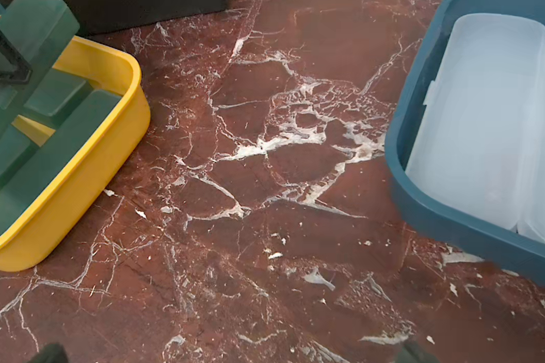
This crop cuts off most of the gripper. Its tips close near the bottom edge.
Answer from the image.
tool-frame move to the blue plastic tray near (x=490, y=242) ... right by 16.1 cm, down by 5.0 cm, forward by 11.1 cm
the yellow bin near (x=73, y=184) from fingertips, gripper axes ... left by 14.6 cm, down by 7.5 cm, forward by 21.7 cm
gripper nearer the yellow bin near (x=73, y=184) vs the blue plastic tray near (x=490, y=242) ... the blue plastic tray
